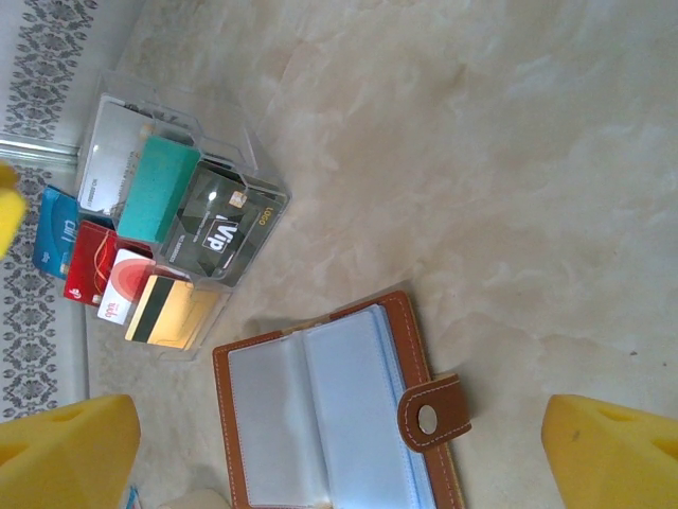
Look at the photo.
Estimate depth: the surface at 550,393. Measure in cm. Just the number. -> 15.0
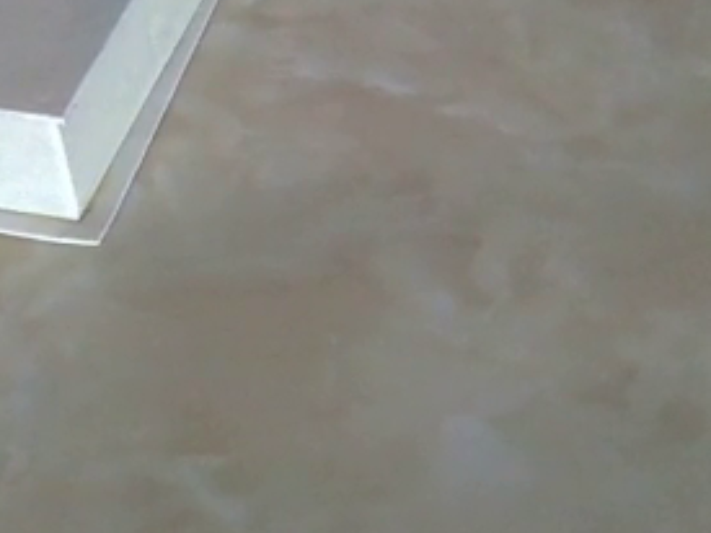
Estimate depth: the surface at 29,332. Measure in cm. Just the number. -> 21.6
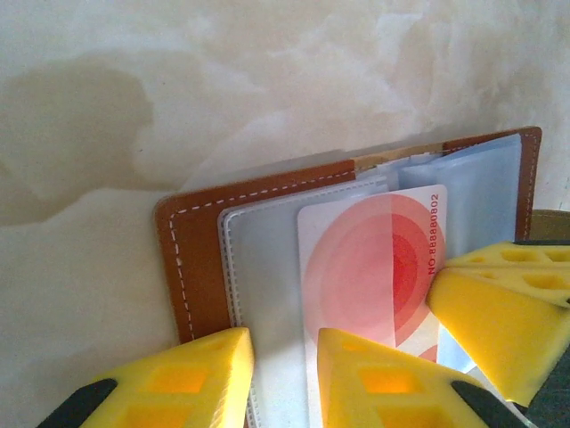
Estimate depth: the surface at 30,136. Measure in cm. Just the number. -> 6.2
